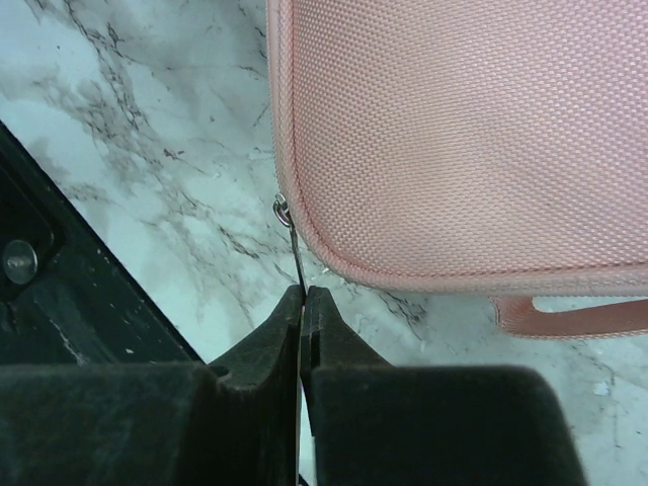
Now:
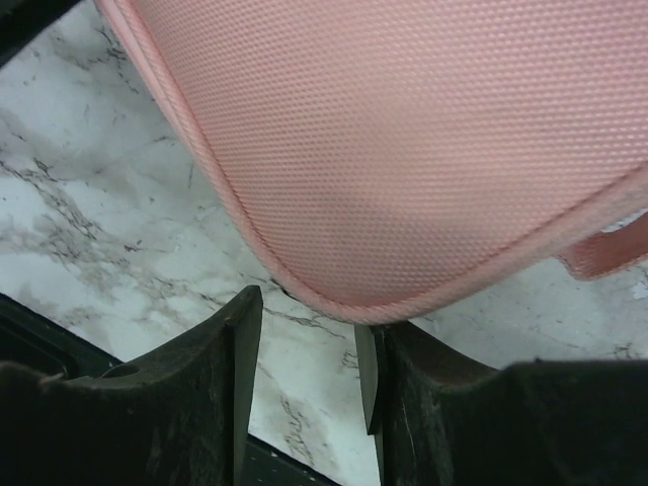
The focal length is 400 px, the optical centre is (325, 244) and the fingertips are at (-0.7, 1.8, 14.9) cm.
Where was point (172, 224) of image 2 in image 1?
[222, 151]
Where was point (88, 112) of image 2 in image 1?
[185, 7]
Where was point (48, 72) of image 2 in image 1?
out of view
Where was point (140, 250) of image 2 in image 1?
[178, 160]
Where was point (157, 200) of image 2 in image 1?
[217, 123]
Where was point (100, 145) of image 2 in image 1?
[184, 44]
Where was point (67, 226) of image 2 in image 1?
[113, 103]
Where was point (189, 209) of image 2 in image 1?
[245, 145]
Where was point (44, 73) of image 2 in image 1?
out of view
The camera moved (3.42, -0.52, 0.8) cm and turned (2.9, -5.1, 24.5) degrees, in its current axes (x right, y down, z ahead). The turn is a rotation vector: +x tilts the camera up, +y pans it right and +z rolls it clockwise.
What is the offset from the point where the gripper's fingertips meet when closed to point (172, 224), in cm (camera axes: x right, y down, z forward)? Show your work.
Same point in image 1: (222, 151)
Lens distortion: small
With the camera's turn undone = (222, 151) rotated by (-2.9, 5.1, -24.5) degrees = (235, 215)
Parallax in x = 235 - 172 = 63 px
Pixels from centre = 235 - 325 = -90 px
Depth = (focal length × move right - pixels from centre × move ahead) / parallax = (400 × 3.42 - (-90) × 0.8) / 63 = (1368 - (-72)) / 63 = 1440 / 63 = 22.9 cm
Right of the camera = (x - centre x) × depth / focal length = (172 - 325) × 22.9 / 400 = -8.8 cm
Down from the camera = (y - centre y) × depth / focal length = (224 - 244) × 22.9 / 400 = -1.1 cm
From the fingertips = (right, down, depth) - fingertips = (-8.8, -1.1, 22.9) - (-0.7, 1.8, 14.9) = (-8.1, -2.9, 8.0) cm
Would the fingertips close on that exact spot? no
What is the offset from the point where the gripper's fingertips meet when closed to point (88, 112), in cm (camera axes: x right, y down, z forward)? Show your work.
Same point in image 1: (185, 7)
Lens distortion: small
With the camera's turn undone = (185, 7) rotated by (-2.9, 5.1, -24.5) degrees = (150, 107)
Parallax in x = 150 - 88 = 62 px
Pixels from centre = 150 - 325 = -175 px
Depth = (focal length × move right - pixels from centre × move ahead) / parallax = (400 × 3.42 - (-175) × 0.8) / 62 = (1368 - (-140)) / 62 = 1508 / 62 = 24.3 cm
Right of the camera ≈ -14.6 cm
Down from the camera ≈ -8.2 cm
From the fingertips = (right, down, depth) - fingertips = (-14.6, -8.2, 24.3) - (-0.7, 1.8, 14.9) = (-13.9, -10.0, 9.4) cm
Would the fingertips close on that exact spot? no
